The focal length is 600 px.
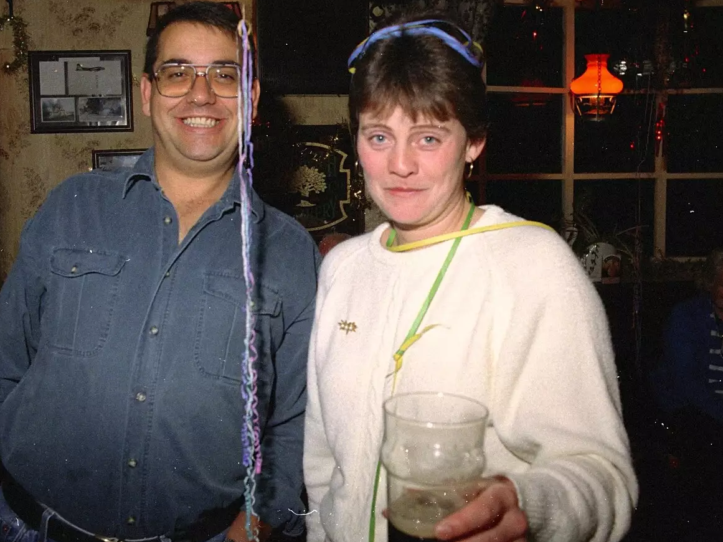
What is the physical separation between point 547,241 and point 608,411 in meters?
0.31

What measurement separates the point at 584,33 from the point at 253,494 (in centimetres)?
493

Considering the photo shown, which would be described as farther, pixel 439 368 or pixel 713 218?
pixel 713 218

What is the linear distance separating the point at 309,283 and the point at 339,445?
0.52 m

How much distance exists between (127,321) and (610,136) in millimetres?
4939

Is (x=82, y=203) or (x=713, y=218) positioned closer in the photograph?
(x=82, y=203)

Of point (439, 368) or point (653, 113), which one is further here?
point (653, 113)

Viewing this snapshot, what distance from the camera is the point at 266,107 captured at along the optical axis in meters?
4.00

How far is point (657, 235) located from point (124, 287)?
16.7 feet

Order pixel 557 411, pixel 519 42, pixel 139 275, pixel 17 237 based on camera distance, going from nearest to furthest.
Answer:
1. pixel 557 411
2. pixel 139 275
3. pixel 17 237
4. pixel 519 42

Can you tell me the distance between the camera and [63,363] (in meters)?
1.48

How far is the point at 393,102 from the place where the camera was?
1216 millimetres

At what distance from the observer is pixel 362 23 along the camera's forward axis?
4.17m

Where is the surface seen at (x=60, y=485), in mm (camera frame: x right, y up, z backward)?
(-745, -531, -1454)

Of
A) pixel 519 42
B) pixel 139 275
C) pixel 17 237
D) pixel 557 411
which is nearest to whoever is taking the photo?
pixel 557 411

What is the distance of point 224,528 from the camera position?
1.57m

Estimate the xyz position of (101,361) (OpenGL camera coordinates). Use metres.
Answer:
(-0.65, -0.23, -1.47)

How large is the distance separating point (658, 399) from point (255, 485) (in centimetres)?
331

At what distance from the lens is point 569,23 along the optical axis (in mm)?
5132

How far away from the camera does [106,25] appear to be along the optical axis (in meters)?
3.81

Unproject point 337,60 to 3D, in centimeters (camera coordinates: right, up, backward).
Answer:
(-17, 146, -412)

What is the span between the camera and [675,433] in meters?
3.86

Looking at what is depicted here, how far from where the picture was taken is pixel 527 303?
110cm
